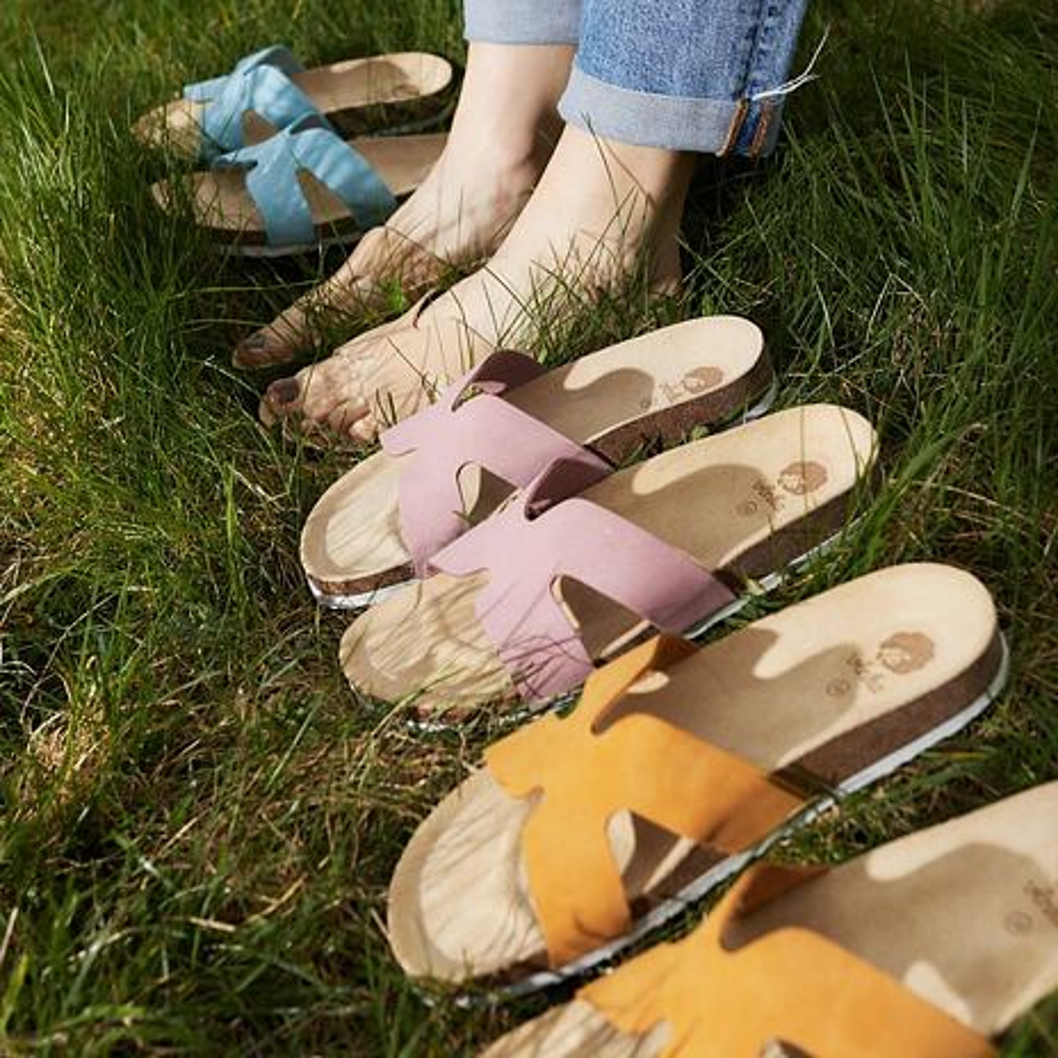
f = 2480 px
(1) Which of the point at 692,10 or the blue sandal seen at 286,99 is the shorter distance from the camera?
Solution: The point at 692,10 is closer.
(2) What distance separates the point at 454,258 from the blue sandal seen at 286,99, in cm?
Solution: Estimated: 19.3 centimeters.
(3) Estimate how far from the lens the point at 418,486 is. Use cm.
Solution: 114.6 centimeters or so.
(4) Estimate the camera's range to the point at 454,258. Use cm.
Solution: Looks like 134.2 centimeters.
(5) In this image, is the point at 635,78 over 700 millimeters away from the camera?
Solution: Yes.
